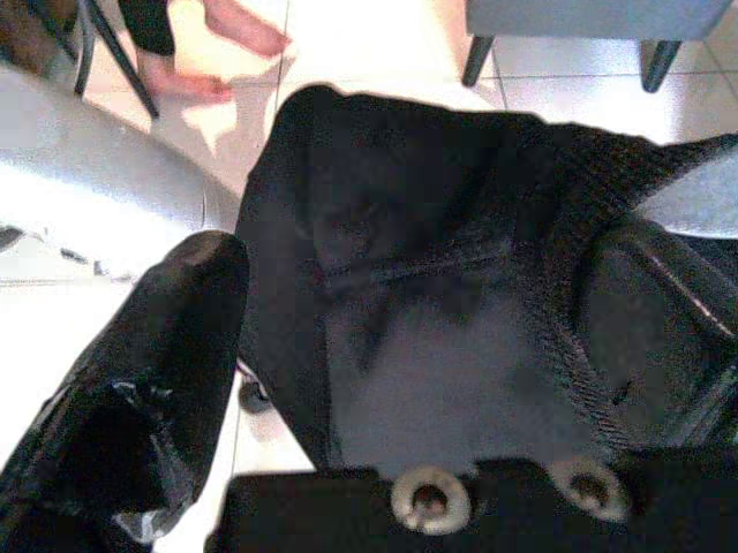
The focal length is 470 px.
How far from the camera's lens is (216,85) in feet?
3.325

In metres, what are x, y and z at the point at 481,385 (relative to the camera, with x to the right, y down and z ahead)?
(0.032, 0.033, 0.131)

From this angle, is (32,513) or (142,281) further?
(142,281)

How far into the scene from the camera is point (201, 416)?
6.8cm

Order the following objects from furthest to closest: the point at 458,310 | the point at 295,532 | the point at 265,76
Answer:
the point at 265,76 > the point at 458,310 > the point at 295,532

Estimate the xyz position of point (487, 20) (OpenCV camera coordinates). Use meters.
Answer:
(0.227, -0.482, 0.883)

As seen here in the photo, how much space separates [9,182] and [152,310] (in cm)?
21.6

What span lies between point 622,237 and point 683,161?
2.2 cm

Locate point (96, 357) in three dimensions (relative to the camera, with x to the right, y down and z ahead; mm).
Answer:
(-37, 12, 62)

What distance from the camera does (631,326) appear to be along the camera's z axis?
78 millimetres

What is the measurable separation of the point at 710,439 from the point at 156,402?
0.078 m

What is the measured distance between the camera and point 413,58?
1.059 m

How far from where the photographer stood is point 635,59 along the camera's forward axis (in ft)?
3.336

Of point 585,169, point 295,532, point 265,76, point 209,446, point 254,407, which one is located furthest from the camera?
point 265,76

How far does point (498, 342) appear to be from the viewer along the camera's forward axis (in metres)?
0.124

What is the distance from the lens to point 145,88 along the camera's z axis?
3.300 feet

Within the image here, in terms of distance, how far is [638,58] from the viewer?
1.019m

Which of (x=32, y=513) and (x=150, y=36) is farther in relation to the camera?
(x=150, y=36)

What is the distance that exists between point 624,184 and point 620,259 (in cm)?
1.7

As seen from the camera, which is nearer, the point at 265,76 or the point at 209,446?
the point at 209,446

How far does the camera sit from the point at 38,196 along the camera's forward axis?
23.3 cm

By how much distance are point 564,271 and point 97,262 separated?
0.906 ft

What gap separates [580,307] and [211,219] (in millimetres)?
267
